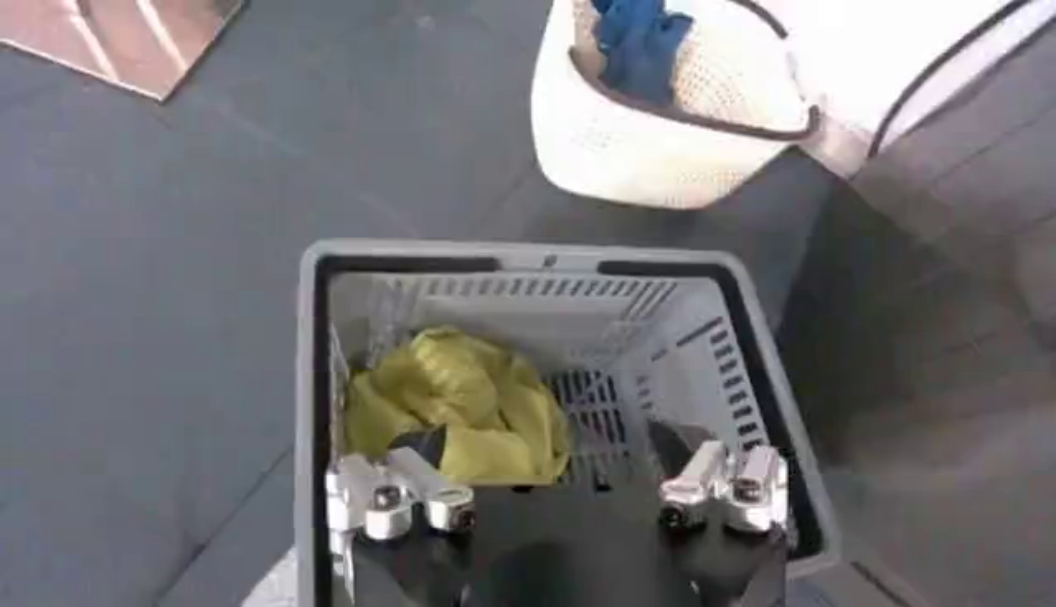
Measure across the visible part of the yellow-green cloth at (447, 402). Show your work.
Physical size ≈ 24.9 cm
Opposite edges: (353, 376), (570, 437)
Apparent size = √((570 − 353)² + (437 − 376)²) = 225 px
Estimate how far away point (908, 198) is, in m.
0.815
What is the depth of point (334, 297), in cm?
49.1
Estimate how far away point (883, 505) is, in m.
0.562
